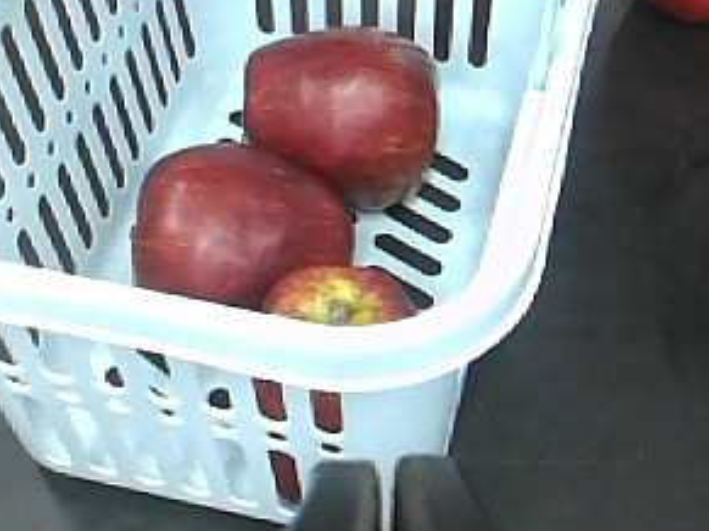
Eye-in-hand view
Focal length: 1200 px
Operator: Find the depth of the spot at pixel column 96, row 159. Answer in centimetres.
Robot: 46.3 centimetres.
Operator: what is distance of the spot at pixel column 103, row 524 to the camera
Answer in centimetres.
Robot: 41.7 centimetres.
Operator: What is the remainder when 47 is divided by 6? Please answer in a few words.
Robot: The remainder is 5.
Operator: I need to know: is the basket near column 42, row 69 over 100 centimetres from the camera? Yes or no?
Robot: No.
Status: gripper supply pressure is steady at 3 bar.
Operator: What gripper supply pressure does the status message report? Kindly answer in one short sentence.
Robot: The reported gripper supply pressure is 3 bar.
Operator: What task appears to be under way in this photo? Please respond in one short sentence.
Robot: The gripper appears to be placing fruit into a container or taking it out.
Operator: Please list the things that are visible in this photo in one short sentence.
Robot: The photo shows red apples, a pale plastic basket, a dark surface, part of a red object at the upper right edge, and the tips of a gripper.
Operator: Which is closest to the camera between the spot at pixel column 624, row 490 and the spot at pixel column 456, row 317?
Robot: The spot at pixel column 456, row 317.
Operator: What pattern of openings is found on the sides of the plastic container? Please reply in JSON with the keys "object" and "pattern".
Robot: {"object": "plastic container", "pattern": "rows of elongated slots with small round holes"}
